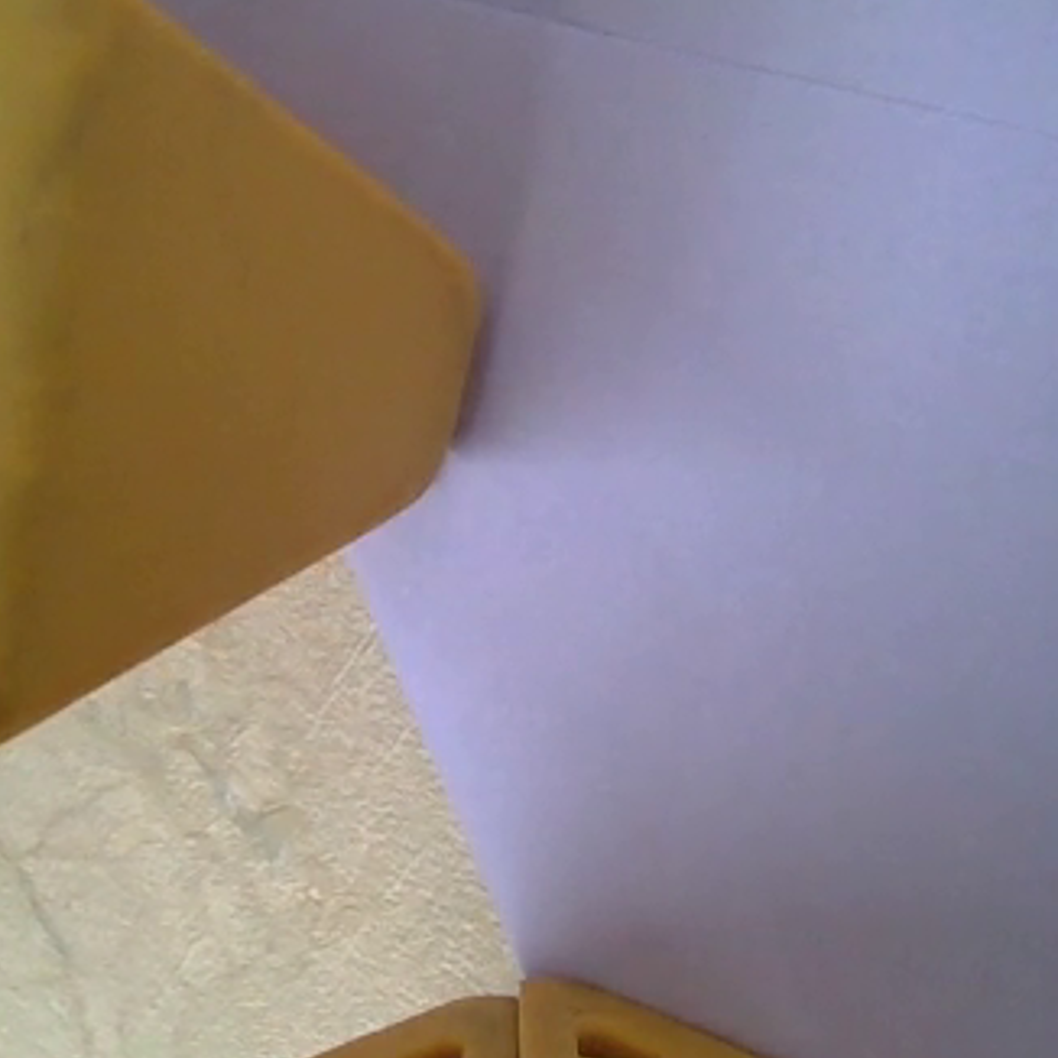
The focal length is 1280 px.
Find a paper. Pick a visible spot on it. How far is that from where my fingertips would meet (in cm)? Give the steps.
Where the fingertips would meet: pixel (527, 1047), depth ≈ 9.4 cm
Paper: pixel (845, 640), depth ≈ 7.4 cm
Ahead = object depth − fingertip depth = 7.4 − 9.4 = -2.0 cm
Right of the fingertips ≈ 1.8 cm
Down from the fingertips ≈ -3.1 cm
Distance = √(ahead² + right² + down²) = √((-2.0)² + 1.8² + (-3.1)²) = 4.1 cm
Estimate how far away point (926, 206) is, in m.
0.067
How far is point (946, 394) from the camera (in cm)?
6.8
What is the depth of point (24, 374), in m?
0.051
